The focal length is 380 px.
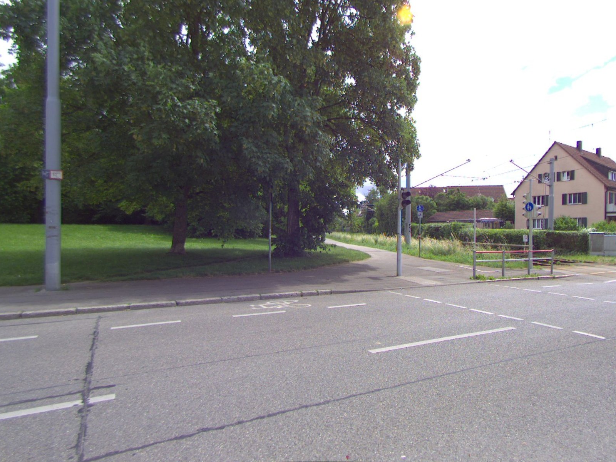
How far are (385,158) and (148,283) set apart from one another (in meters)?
10.1

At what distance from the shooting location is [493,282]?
11.7 metres

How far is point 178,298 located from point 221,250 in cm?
1013

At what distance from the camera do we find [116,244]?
1988 cm

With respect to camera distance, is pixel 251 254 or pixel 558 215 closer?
pixel 251 254

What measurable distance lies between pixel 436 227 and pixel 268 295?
42.4 meters

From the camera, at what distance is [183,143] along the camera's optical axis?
968 centimetres

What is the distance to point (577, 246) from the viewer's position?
25.3 metres

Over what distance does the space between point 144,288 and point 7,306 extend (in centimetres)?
269

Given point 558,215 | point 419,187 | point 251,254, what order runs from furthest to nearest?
point 419,187 → point 558,215 → point 251,254

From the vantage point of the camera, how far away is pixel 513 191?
164ft

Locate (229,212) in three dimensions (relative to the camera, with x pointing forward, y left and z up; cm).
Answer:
(1220, 249, 55)

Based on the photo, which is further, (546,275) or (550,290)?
(546,275)

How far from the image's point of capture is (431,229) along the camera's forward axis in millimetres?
48676

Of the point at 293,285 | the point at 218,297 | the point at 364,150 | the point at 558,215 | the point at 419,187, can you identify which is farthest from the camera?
the point at 419,187

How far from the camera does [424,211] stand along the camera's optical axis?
72638 millimetres

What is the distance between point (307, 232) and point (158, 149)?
7.30m

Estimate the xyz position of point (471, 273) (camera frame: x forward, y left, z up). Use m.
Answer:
(13.15, -5.79, -1.46)

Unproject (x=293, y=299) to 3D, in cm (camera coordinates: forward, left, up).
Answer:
(875, 33, -152)

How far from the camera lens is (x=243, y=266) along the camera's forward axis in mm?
12860

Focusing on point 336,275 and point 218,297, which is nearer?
point 218,297

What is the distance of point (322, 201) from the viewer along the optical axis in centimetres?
1612

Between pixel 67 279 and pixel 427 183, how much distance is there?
70870 millimetres
